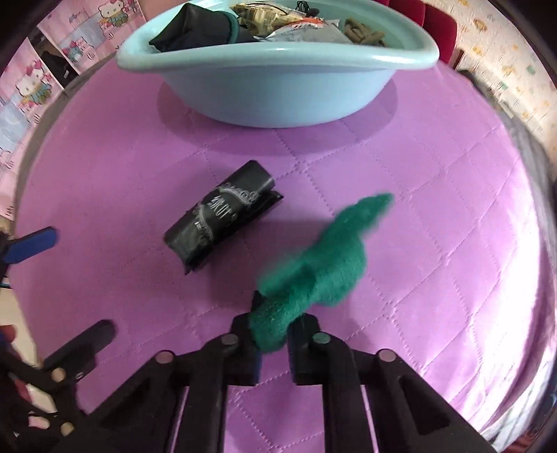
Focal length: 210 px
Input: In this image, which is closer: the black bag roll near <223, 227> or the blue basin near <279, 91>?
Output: blue basin
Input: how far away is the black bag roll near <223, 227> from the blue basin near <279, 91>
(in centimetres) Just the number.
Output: 7.5
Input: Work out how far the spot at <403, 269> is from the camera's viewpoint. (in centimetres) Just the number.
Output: 11.7
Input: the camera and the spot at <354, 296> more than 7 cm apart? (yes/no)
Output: yes
